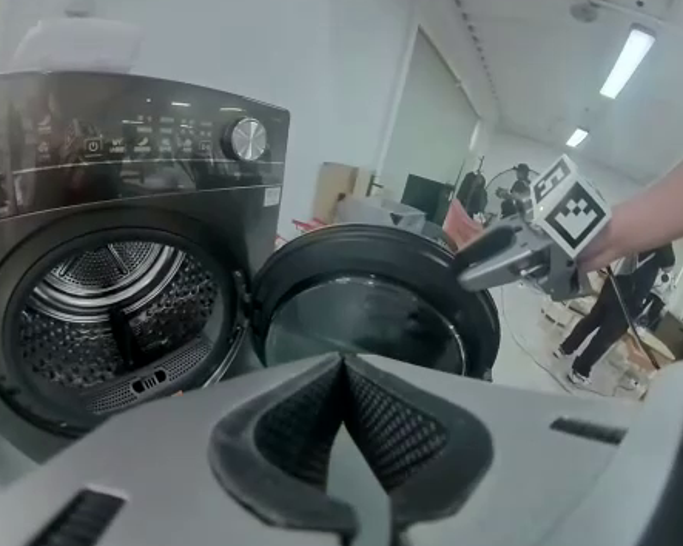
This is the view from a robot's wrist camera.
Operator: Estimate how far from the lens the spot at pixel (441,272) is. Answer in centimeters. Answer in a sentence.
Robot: The z-distance from the camera to the spot at pixel (441,272) is 30 cm.
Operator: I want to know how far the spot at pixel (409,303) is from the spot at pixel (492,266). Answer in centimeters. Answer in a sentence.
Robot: The segment joining the spot at pixel (409,303) and the spot at pixel (492,266) has a length of 13 cm.
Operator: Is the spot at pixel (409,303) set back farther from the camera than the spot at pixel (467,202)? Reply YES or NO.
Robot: NO
